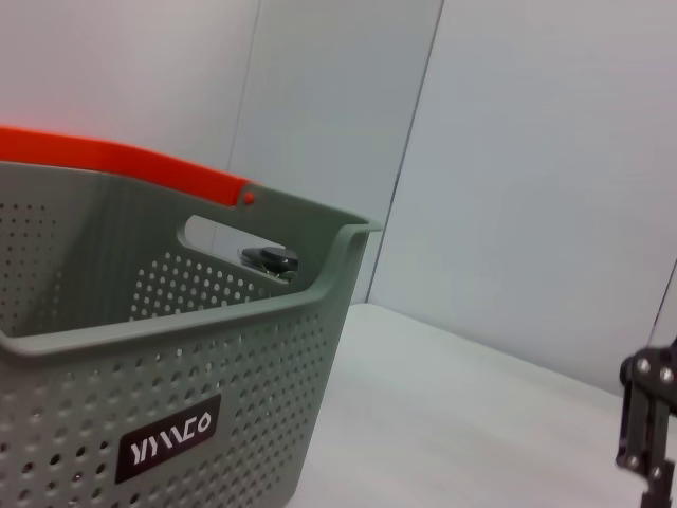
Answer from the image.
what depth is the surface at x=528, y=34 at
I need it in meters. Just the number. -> 0.875
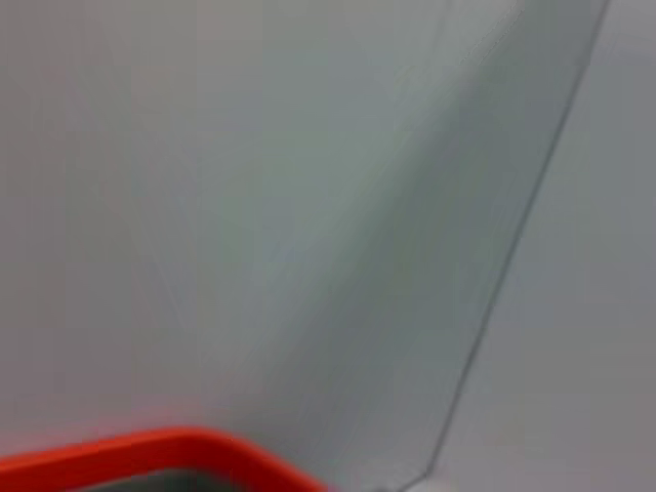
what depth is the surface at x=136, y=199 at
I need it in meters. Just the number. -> 0.307
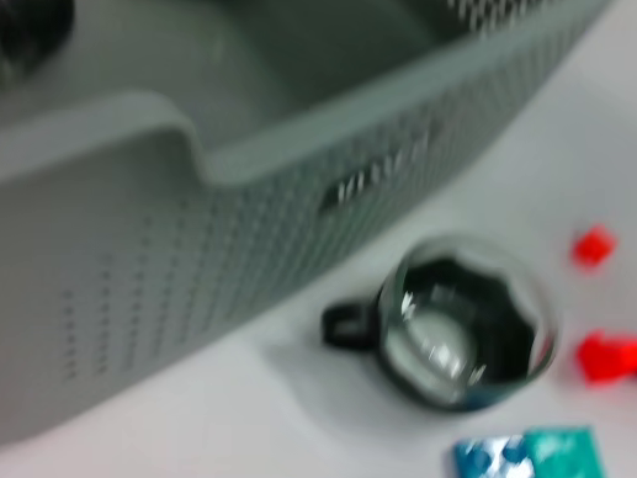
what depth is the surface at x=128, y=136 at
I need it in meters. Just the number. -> 0.141
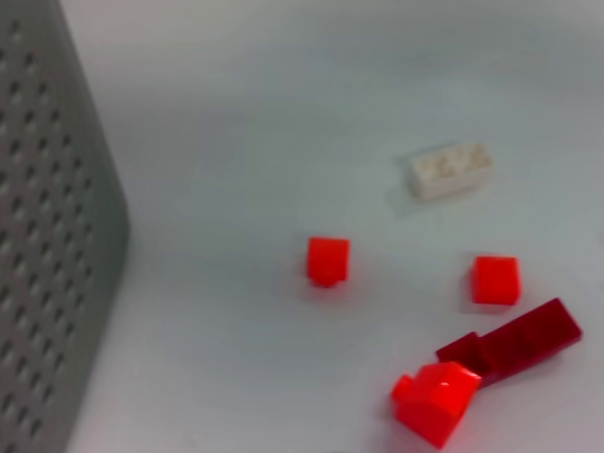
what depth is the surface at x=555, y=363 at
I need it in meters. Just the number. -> 0.244
